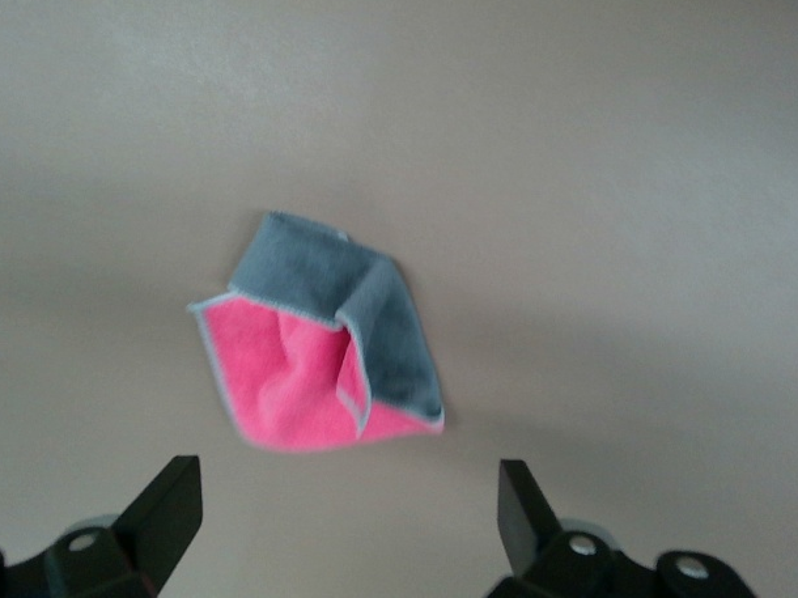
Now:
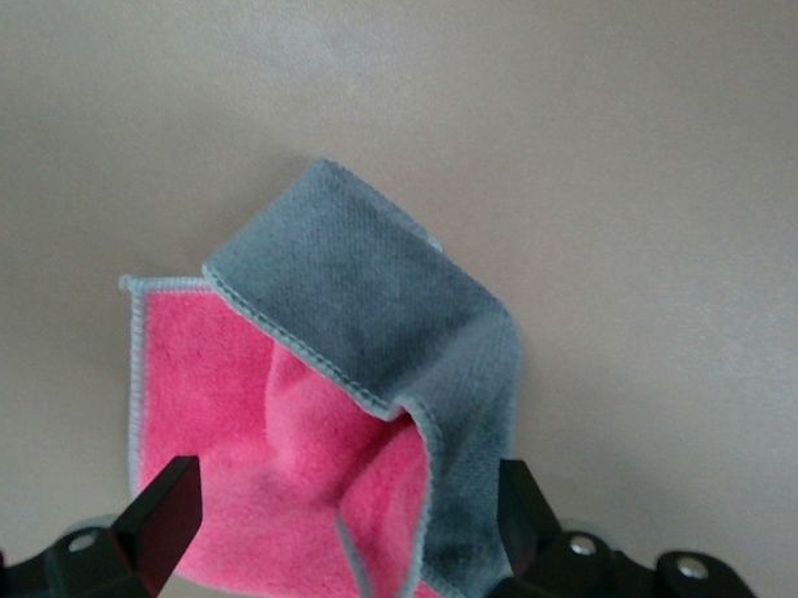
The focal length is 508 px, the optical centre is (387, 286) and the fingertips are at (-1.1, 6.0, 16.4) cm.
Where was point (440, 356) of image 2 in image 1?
[357, 290]
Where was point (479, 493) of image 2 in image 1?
[410, 358]
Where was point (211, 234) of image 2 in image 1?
[227, 267]
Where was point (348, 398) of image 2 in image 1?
[319, 327]
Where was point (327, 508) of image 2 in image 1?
[332, 388]
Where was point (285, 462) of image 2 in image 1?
[302, 370]
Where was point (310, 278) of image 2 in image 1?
[282, 273]
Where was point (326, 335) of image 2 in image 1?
[300, 298]
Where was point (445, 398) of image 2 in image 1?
[359, 308]
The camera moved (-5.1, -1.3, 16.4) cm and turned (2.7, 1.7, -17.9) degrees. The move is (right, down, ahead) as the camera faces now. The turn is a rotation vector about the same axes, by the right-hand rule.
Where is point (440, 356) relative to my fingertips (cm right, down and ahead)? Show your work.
Match in image 1: (357, 290)
Lens distortion: small
Corrected for the turn = (357, 290) rotated by (-2.7, -1.7, 17.9) degrees = (339, 302)
Disparity in x = 339 − 440 = -101 px
Pixels from centre = 339 − 387 = -48 px
Depth = (focal length × move right − pixels from centre × move ahead) / disparity = (508 × (-5.1) − (-48) × 16.4) / (-101) = (-2590.8 − (-787.2)) / (-101) = -1803.6 / (-101) = 17.9 cm
Right of the camera = (x − centre x) × depth / focal length = (440 − 387) × 17.9 / 508 = 1.9 cm
Down from the camera = (y − centre y) × depth / focal length = (356 − 286) × 17.9 / 508 = 2.5 cm
Offset = (right, down, depth) − fingertips = (1.9, 2.5, 17.9) − (-1.1, 6.0, 16.4) = (3.0, -3.5, 1.5) cm
Between the fingers? no
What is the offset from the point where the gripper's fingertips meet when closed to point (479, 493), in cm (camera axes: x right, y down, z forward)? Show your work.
Match in image 1: (410, 358)
Lens distortion: small
Corrected for the turn = (410, 358) rotated by (-2.7, -1.7, 17.9) degrees = (368, 383)
Disparity in x = 368 − 479 = -111 px
Pixels from centre = 368 − 387 = -19 px
Depth = (focal length × move right − pixels from centre × move ahead) / disparity = (508 × (-5.1) − (-19) × 16.4) / (-111) = (-2590.8 − (-311.6)) / (-111) = -2279.2 / (-111) = 20.5 cm
Right of the camera = (x − centre x) × depth / focal length = (479 − 387) × 20.5 / 508 = 3.7 cm
Down from the camera = (y − centre y) × depth / focal length = (493 − 286) × 20.5 / 508 = 8.4 cm
Offset = (right, down, depth) − fingertips = (3.7, 8.4, 20.5) − (-1.1, 6.0, 16.4) = (4.8, 2.4, 4.1) cm
Between the fingers? no
